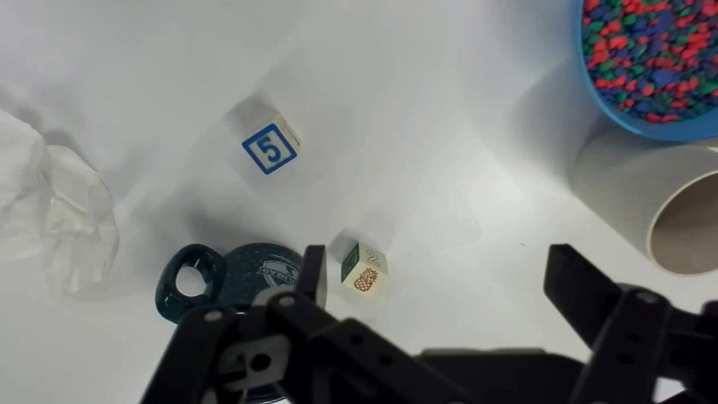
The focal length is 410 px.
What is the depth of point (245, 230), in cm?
36.4
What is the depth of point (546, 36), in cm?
30.0
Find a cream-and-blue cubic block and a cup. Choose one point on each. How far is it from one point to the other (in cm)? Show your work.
Cream-and-blue cubic block: at (270, 145), depth ~ 29.5 cm
Cup: at (644, 181), depth ~ 25.8 cm
Offset in the image plane ~ 24.4 cm
Depth offset = 29.5 - 25.8 = 3.7 cm
Distance = sqrt(offset in the image plane**2 + depth offset**2) = sqrt(24.4**2 + 3.7**2) = 24.7 cm
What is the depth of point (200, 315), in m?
0.106
